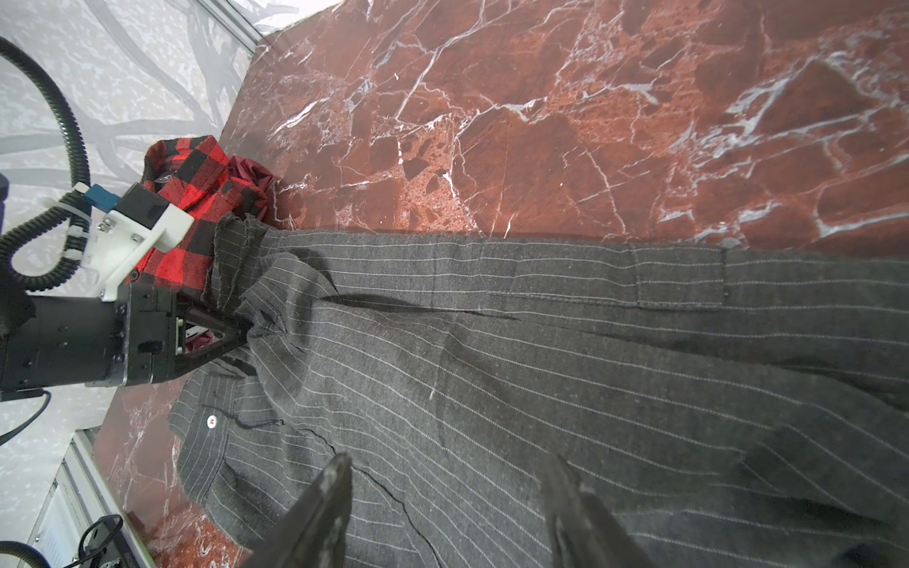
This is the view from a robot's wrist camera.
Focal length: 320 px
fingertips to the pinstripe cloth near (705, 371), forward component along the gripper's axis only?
The pinstripe cloth near (705, 371): 4.4 centimeters.

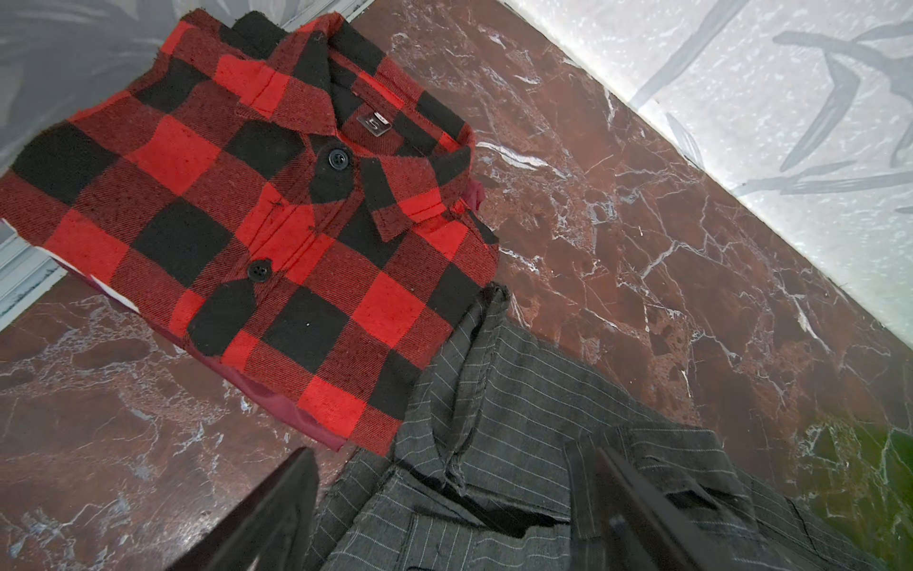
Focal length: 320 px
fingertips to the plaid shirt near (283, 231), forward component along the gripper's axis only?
The plaid shirt near (283, 231): 13.3 centimeters.

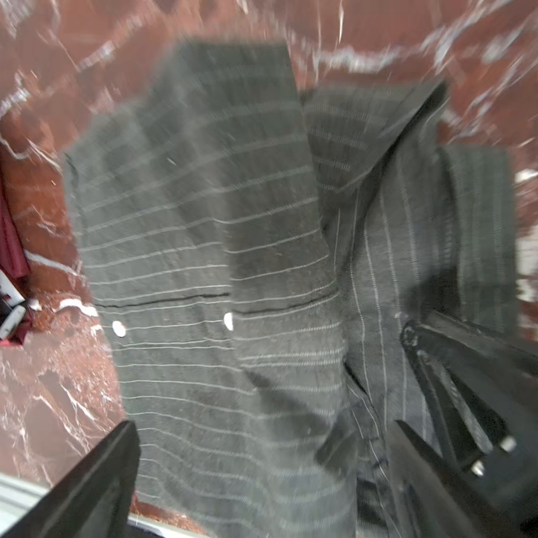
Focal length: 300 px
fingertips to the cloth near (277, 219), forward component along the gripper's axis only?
The cloth near (277, 219): 5.5 centimeters.

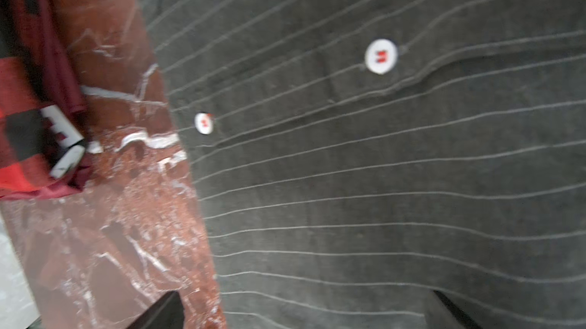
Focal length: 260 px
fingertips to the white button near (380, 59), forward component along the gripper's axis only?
The white button near (380, 59): 5.3 centimeters.

